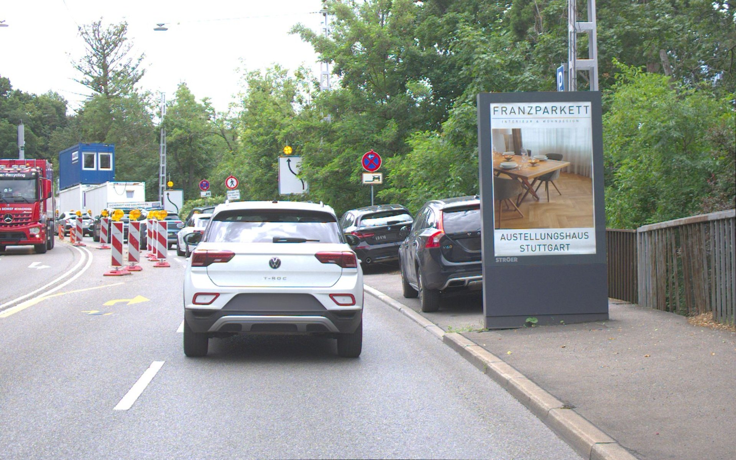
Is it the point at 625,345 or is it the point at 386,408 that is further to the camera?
the point at 625,345

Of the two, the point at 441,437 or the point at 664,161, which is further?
the point at 664,161

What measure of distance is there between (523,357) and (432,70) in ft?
115

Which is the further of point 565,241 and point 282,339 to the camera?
point 565,241

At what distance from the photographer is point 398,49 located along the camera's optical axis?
4552 centimetres

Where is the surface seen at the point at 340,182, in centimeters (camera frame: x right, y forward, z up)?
(-88, 4553, 147)

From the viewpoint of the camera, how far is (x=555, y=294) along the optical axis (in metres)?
14.6

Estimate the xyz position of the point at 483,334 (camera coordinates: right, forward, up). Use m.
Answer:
(1.30, 14.46, -1.20)

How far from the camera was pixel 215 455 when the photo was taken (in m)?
8.03

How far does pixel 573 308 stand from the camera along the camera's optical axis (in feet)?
48.1

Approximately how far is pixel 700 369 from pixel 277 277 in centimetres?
386

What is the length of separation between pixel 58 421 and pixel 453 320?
27.6 feet

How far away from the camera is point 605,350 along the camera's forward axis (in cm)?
1225

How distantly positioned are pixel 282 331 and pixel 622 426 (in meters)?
4.45

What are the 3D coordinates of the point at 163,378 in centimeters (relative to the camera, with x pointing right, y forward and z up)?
(-176, 1143, -132)

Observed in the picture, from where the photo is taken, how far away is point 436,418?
9452mm

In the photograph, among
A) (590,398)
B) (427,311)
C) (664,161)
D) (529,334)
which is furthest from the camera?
(664,161)

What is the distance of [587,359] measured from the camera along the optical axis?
38.7 ft

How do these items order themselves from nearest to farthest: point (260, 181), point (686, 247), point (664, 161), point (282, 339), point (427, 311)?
1. point (282, 339)
2. point (686, 247)
3. point (427, 311)
4. point (664, 161)
5. point (260, 181)

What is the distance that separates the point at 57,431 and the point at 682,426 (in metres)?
4.10

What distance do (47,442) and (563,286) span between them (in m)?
7.59

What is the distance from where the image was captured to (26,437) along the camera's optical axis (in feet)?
28.6

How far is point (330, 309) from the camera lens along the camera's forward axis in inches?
474
